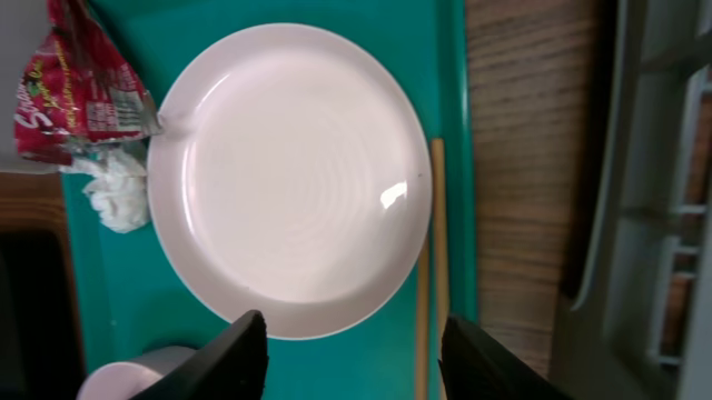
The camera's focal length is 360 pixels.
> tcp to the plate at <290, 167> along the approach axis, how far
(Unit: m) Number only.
0.142
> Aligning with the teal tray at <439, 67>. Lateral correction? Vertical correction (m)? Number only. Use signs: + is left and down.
[-0.046, -0.055]
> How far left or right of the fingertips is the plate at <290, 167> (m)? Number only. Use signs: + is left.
0.040
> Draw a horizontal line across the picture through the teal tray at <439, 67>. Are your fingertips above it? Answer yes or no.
No.
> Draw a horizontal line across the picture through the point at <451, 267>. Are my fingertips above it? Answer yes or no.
No.
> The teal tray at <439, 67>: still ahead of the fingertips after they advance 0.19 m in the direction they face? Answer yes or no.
No.
